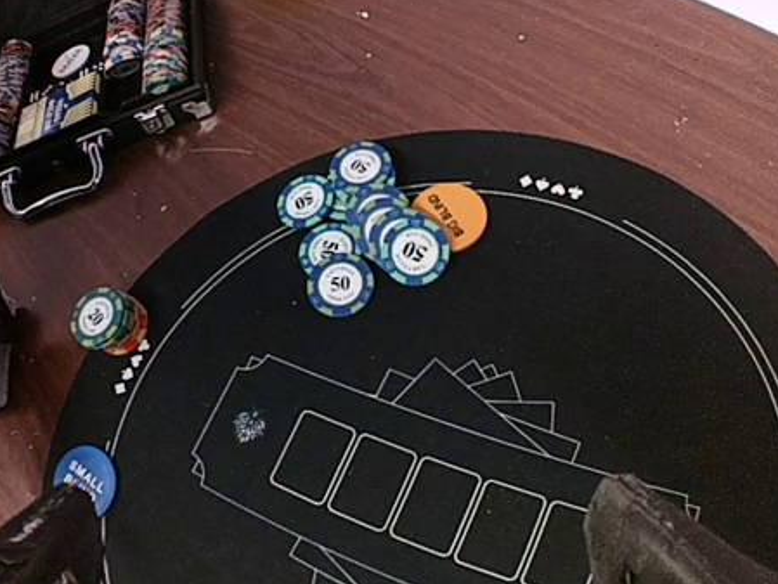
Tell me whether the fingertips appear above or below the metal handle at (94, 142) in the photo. In the photo, the fingertips are below the metal handle at (94, 142).
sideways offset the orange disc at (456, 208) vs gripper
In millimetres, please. The TCP must translate sideways to align with the orange disc at (456, 208), by 72 millimetres right.
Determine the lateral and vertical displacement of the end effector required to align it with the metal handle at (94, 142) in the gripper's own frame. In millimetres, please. The alignment correction needed for the metal handle at (94, 142) in the gripper frame is 197 millimetres left and 41 millimetres down.
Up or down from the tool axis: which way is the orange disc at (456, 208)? For pointing at the orange disc at (456, 208), the required vertical shift in the gripper's frame is down.
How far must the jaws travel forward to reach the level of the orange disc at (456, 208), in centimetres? The forward distance from the fingertips along the gripper's pointing direction to the orange disc at (456, 208) is 26.4 centimetres.
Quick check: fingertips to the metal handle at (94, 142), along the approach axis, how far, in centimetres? The forward distance from the fingertips along the gripper's pointing direction to the metal handle at (94, 142) is 37.0 centimetres.
